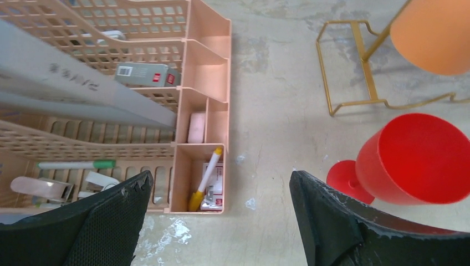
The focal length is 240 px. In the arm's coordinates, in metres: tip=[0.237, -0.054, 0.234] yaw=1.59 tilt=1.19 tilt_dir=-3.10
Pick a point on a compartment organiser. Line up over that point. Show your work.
Compartment organiser: at (44, 137)
Where the gripper would land: (240, 204)
Error right in the image ≈ -0.218 m
Error up in the image ≈ 0.063 m
Image right, in the arm's axes = (cos(yaw), sin(yaw)) = (cos(1.59), sin(1.59)) = (-0.019, 1.000)
Image up, in the arm's axes = (-sin(yaw), cos(yaw)) = (-1.000, -0.019)
Move = error right × image right + error up × image up = -0.218 × (-0.019, 1.000) + 0.063 × (-1.000, -0.019) = (-0.059, -0.219) m
Goal = tip + move = (0.237, -0.054) + (-0.059, -0.219) = (0.178, -0.273) m
Length of the move = √((-0.059)² + (-0.219)²) = 0.227 m
Already lined up (within 0.02 m)? 0.227 ≥ 0.02, so no
